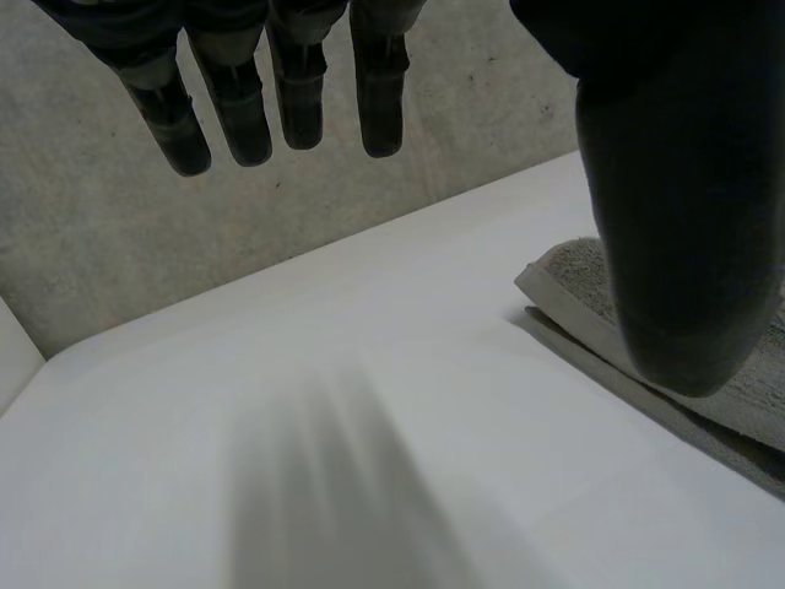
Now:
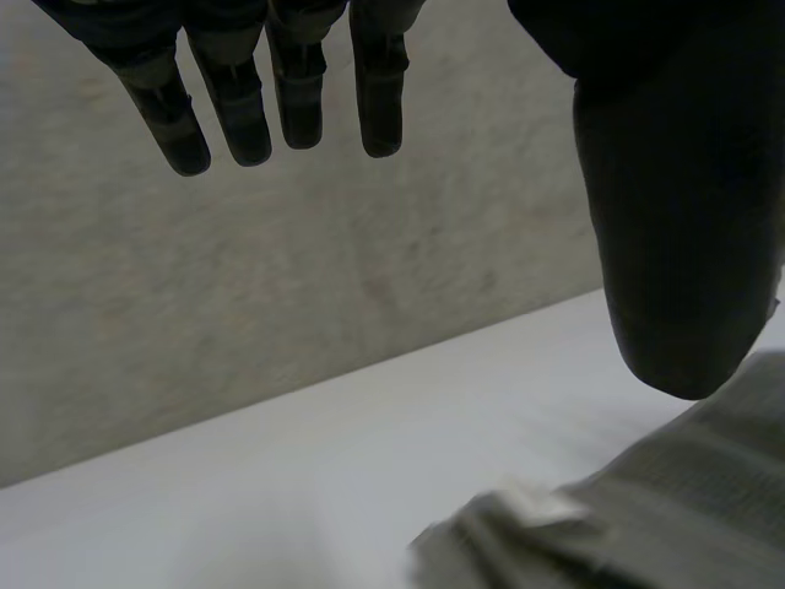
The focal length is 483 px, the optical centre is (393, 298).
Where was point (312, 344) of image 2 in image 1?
[376, 184]
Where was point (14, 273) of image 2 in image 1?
[101, 126]
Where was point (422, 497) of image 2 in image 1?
[500, 284]
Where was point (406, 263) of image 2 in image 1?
[463, 97]
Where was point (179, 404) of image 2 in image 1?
[262, 245]
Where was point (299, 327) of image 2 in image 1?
[364, 167]
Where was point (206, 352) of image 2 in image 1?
[280, 196]
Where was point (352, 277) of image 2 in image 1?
[411, 115]
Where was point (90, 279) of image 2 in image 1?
hidden
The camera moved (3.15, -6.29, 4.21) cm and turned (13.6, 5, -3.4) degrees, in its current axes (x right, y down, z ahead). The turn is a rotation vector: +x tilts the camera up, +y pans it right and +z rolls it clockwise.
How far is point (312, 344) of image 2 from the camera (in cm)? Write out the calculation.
Same point in image 1: (376, 184)
Lens distortion: small
With the camera's turn undone = (376, 184) rotated by (-13.6, -5, 3.4) degrees = (338, 298)
Shift in y = 298 - 344 = -46 px
Pixels from centre = 298 - 298 = 0 px
Depth = (focal length · move down - pixels from centre · move ahead) / shift = (483 · (-6.29) - 0 · 4.21) / (-46) = (-3038.07 - 0) / (-46) = -3038.07 / (-46) = 66.0 cm
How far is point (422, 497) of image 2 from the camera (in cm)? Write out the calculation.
Same point in image 1: (500, 284)
Lens distortion: small
With the camera's turn undone = (500, 284) rotated by (-13.6, -5, 3.4) degrees = (455, 405)
Shift in y = 405 - 497 = -92 px
Pixels from centre = 405 - 298 = 107 px
Depth = (focal length · move down - pixels from centre · move ahead) / shift = (483 · (-6.29) - 107 · 4.21) / (-92) = (-3038.07 - 450.47) / (-92) = -3488.54 / (-92) = 37.9 cm
